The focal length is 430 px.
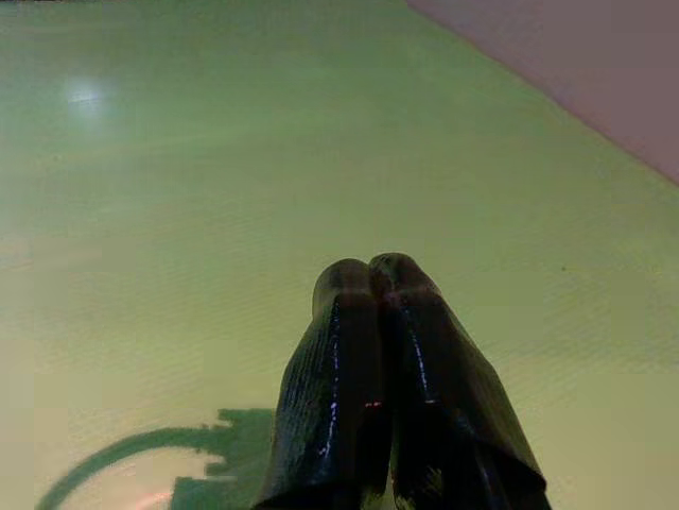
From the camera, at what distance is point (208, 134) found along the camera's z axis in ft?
0.799

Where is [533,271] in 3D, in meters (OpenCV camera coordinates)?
(0.085, 0.008, 0.190)

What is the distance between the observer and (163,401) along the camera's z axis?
138mm

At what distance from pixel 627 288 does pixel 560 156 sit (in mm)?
101

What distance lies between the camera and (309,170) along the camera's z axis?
227 millimetres

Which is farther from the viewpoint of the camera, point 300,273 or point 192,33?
point 192,33

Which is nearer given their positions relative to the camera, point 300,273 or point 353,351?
point 353,351

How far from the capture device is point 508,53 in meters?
0.348

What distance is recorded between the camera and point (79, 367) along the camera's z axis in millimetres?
143

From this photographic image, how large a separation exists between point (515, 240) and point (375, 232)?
67 mm

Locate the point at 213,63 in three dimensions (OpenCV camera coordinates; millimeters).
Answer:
(-92, -138, 310)

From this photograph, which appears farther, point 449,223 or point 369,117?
point 369,117

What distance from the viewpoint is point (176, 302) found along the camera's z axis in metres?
0.164

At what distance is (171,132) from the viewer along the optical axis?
0.796 ft

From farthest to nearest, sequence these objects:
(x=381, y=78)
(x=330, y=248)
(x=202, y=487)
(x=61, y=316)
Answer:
1. (x=381, y=78)
2. (x=330, y=248)
3. (x=61, y=316)
4. (x=202, y=487)

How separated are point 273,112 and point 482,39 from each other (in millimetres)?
216

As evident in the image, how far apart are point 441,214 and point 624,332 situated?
9.1cm

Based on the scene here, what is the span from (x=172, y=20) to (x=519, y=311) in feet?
1.186

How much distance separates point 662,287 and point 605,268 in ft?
0.079

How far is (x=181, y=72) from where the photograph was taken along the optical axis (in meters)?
0.296

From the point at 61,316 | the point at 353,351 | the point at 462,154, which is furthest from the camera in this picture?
the point at 462,154

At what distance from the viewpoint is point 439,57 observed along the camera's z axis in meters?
0.344

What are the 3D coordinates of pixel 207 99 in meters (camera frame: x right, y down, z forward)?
(-0.085, -0.098, 0.272)
